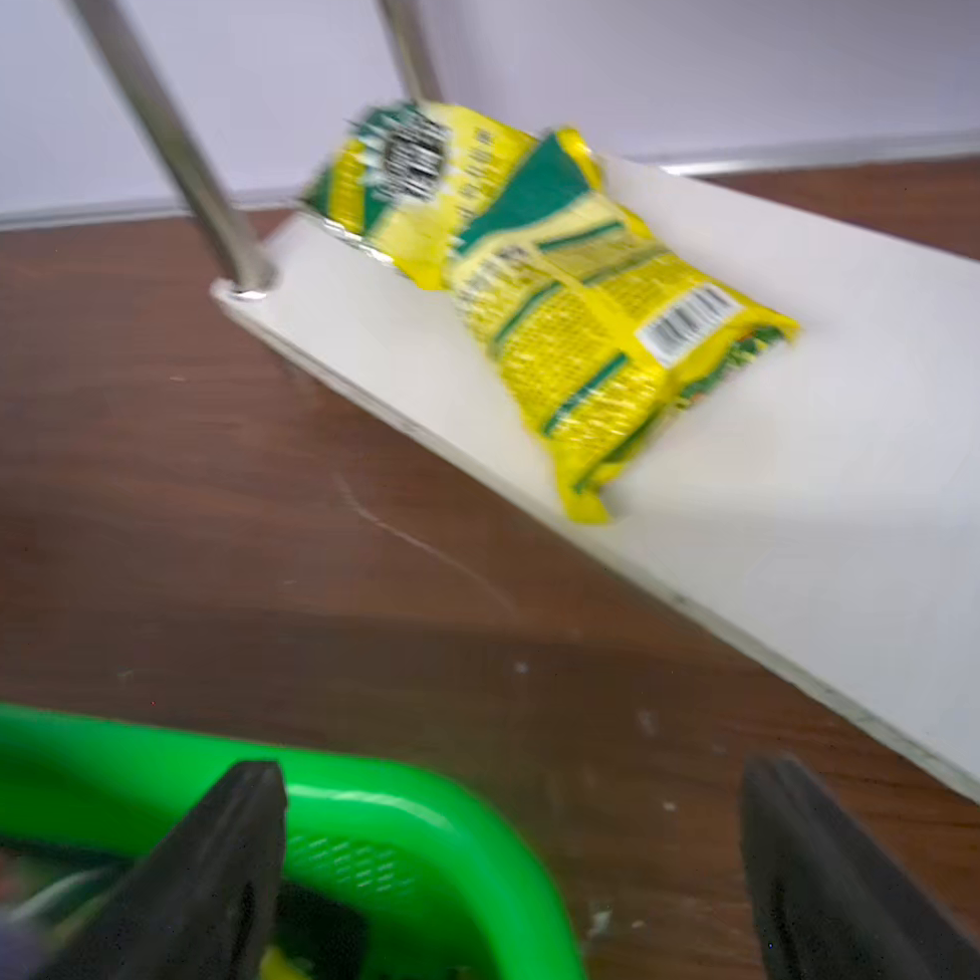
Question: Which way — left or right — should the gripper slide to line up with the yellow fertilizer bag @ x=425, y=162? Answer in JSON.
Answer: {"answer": "left"}

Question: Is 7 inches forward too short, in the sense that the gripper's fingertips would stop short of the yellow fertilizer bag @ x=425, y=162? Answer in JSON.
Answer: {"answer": true}

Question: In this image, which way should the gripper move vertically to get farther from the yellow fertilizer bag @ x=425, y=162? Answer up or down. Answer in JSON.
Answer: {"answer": "down"}

